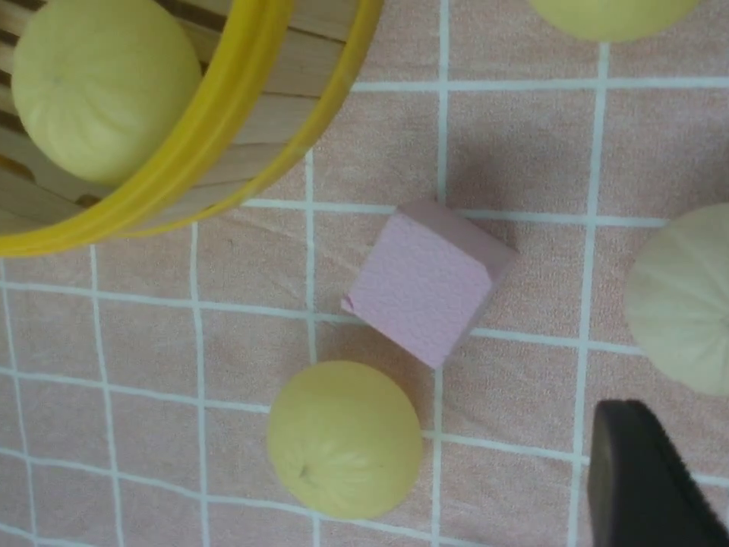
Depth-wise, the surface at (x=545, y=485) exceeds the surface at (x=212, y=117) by 4.9 cm.
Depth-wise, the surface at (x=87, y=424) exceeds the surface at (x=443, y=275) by 11.5 cm.
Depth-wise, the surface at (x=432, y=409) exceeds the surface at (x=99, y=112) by 4.5 cm.
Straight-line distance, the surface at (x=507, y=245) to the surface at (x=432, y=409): 6.4 cm.
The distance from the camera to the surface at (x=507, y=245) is 21.7 cm.
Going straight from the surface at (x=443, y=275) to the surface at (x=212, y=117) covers 7.3 cm.
